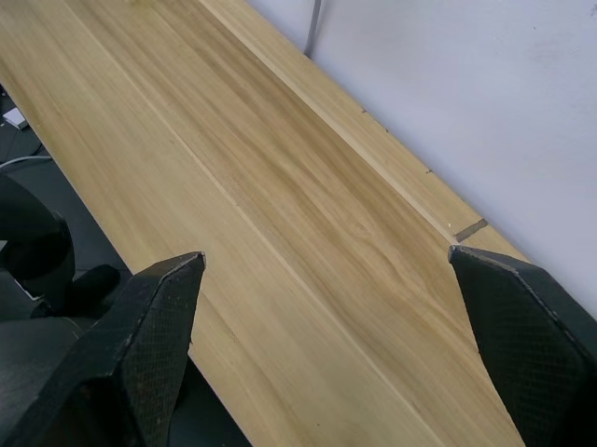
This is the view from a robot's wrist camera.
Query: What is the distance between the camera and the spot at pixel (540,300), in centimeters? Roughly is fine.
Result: about 7 cm
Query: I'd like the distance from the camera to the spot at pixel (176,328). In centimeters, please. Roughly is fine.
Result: about 8 cm
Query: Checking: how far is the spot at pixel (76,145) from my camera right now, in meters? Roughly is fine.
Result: about 0.31 m
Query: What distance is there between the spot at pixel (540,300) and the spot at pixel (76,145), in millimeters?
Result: about 351 mm
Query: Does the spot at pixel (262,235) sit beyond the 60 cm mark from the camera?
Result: no
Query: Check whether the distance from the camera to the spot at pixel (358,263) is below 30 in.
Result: yes
